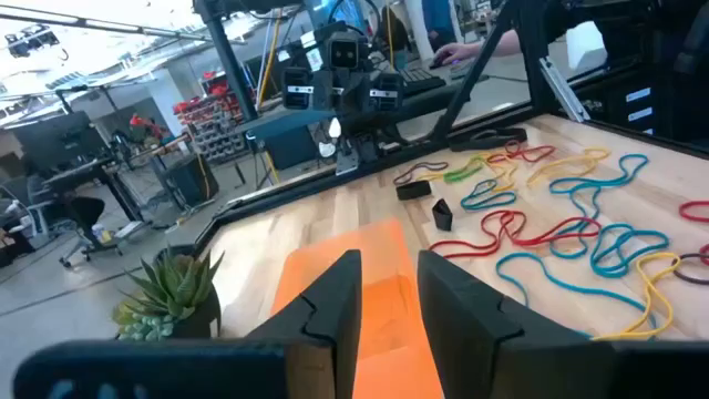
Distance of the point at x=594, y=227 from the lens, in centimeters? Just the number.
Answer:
36.6
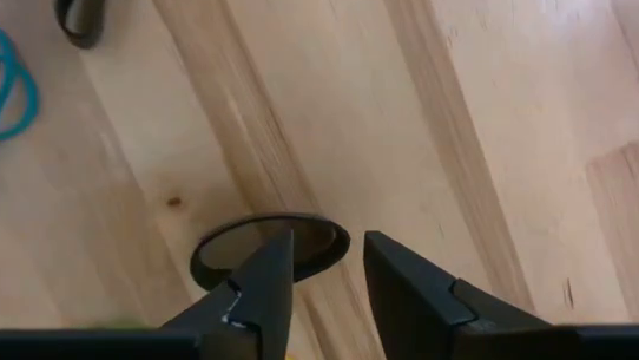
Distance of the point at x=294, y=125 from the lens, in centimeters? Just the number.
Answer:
14.5
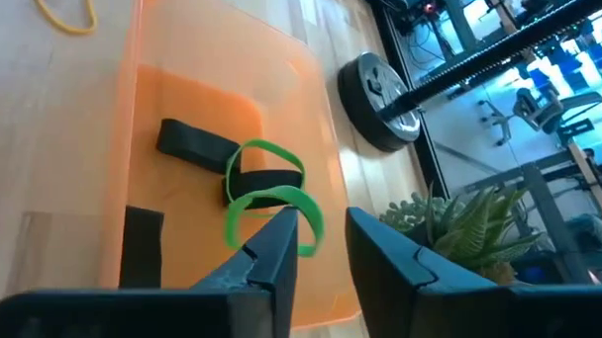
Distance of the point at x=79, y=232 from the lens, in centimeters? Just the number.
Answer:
15.7
